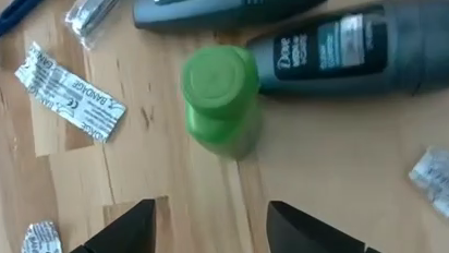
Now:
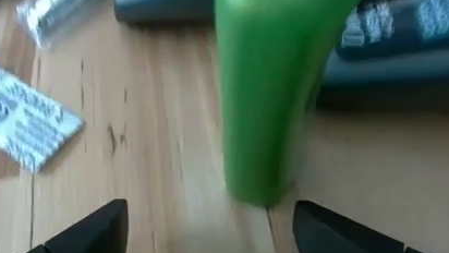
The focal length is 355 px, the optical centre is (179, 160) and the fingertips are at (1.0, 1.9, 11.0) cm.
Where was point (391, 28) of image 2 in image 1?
[304, 61]
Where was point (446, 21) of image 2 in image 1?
[332, 61]
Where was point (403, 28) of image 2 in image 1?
[310, 62]
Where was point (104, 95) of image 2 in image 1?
[135, 86]
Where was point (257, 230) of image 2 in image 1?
[231, 173]
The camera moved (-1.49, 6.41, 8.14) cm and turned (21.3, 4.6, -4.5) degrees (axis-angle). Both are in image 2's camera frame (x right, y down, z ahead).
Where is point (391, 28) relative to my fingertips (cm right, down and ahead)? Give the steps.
Same point in image 1: (304, 61)
Lens distortion: small
With the camera's turn undone = (304, 61) rotated by (-21.3, -4.6, 4.5) degrees = (272, 205)
Disparity in y = 205 - 28 = 177 px
Pixels from centre = 205 - 160 = 45 px
Depth = (focal length × move down - pixels from centre × move ahead) / disparity = (355 × 6.41 - 45 × 8.14) / 177 = (2275.55 - 366.3) / 177 = 1909.25 / 177 = 10.8 cm
Right of the camera ≈ 6.6 cm
Down from the camera ≈ -4.1 cm
Offset = (right, down, depth) - fingertips = (6.6, -4.1, 10.8) - (1.0, 1.9, 11.0) = (5.6, -6.0, -0.2) cm
Between the fingers? no
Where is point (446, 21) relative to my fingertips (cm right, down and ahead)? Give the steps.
Same point in image 1: (332, 61)
Lens distortion: small
With the camera's turn undone = (332, 61) rotated by (-21.3, -4.6, 4.5) degrees = (297, 207)
Disparity in y = 207 - 21 = 186 px
Pixels from centre = 207 - 160 = 47 px
Depth = (focal length × move down - pixels from centre × move ahead) / disparity = (355 × 6.41 - 47 × 8.14) / 186 = (2275.55 - 382.58) / 186 = 1892.97 / 186 = 10.2 cm
Right of the camera ≈ 7.8 cm
Down from the camera ≈ -4.1 cm
Offset = (right, down, depth) - fingertips = (7.8, -4.1, 10.2) - (1.0, 1.9, 11.0) = (6.8, -6.0, -0.8) cm
Between the fingers? no
